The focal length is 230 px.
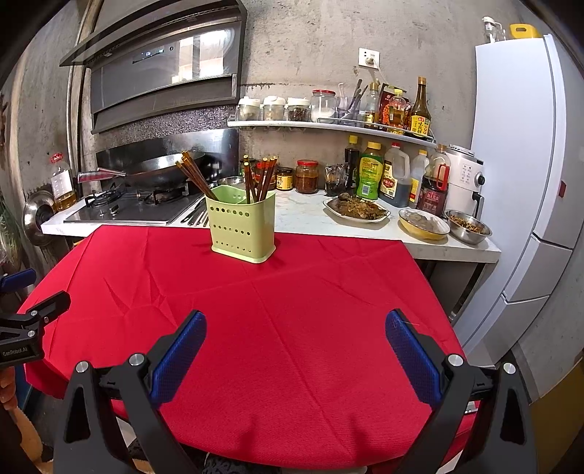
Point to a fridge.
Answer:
(518,164)

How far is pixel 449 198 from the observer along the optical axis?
70.2 centimetres

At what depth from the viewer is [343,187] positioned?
2.880ft

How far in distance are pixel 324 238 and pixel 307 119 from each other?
18.91 inches

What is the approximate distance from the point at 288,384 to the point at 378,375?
12.5 cm

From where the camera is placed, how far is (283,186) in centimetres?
90.4

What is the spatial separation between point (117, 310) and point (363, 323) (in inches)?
17.64

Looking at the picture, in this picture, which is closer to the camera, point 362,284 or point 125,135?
point 362,284

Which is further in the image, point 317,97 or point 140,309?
point 317,97

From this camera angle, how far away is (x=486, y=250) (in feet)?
1.94

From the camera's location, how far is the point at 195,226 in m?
0.61

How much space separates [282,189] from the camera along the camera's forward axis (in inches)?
36.27

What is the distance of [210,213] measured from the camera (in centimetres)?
45.0

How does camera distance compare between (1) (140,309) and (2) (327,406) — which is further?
(1) (140,309)

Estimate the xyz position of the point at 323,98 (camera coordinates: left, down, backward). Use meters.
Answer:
(-0.106, -0.546, -0.677)

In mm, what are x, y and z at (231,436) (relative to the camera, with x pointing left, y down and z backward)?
(71, 214, -183)

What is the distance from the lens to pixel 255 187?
380mm

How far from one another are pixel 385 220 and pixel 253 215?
1.614ft
